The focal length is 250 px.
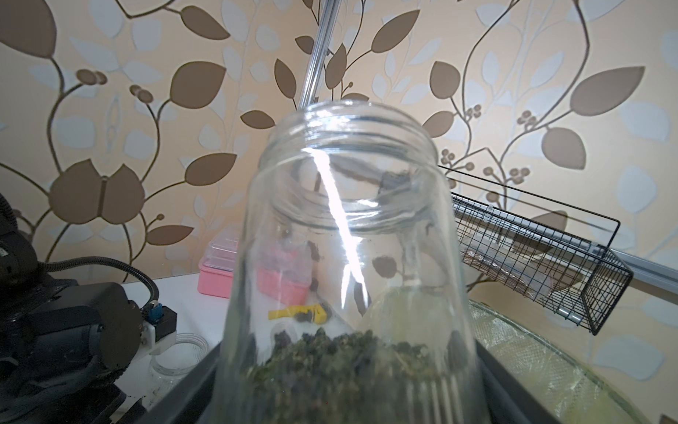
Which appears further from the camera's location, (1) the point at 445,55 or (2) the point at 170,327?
(1) the point at 445,55

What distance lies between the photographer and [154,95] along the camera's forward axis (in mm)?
600

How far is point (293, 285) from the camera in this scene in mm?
69

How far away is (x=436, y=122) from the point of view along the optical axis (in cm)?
61.6

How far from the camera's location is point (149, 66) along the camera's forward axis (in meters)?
0.577

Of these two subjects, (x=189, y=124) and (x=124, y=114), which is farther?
(x=189, y=124)

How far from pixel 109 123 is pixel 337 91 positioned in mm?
610

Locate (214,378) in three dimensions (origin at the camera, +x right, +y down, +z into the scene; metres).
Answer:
(-0.041, 0.052, 0.084)

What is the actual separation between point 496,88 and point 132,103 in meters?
0.828

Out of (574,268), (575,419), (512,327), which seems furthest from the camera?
(574,268)

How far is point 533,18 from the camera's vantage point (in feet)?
1.650

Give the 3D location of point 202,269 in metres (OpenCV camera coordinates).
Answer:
(-0.360, 0.141, 0.664)

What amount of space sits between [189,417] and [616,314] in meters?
0.621

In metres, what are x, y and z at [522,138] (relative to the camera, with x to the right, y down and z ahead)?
(0.383, -0.143, 0.503)

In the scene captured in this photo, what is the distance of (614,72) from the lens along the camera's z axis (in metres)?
0.424

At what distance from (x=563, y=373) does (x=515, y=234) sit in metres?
0.246

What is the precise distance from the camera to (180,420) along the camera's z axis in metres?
0.072

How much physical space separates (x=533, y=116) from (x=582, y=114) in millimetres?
74

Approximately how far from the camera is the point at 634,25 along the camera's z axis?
41.1 cm

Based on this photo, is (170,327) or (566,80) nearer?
(170,327)

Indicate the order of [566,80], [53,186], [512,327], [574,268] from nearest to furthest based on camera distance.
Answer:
[512,327], [574,268], [566,80], [53,186]

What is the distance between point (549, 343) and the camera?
1.077 ft

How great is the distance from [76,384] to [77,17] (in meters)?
0.618
